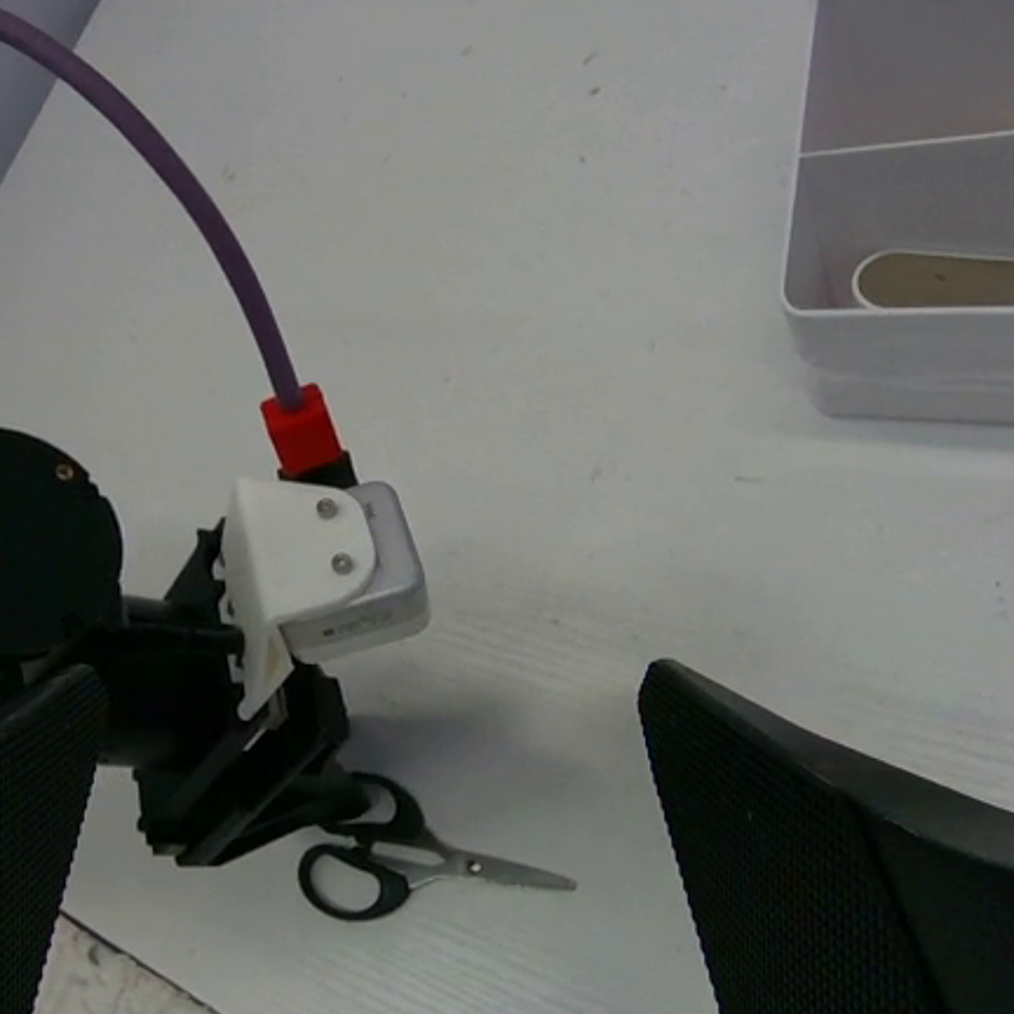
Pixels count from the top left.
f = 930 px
in the photo, does the black handle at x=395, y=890 have to go down or up to get to the white organiser box at x=958, y=104? -> up
Which way, right or left, should the white organiser box at x=958, y=104 be shifted to be centred horizontally in the image? -> left
Going by the photo, to move the black handle to where the white organiser box at x=958, y=104 is, would you go right or left? -> right
The black handle wider than 0.5 inches? -> yes
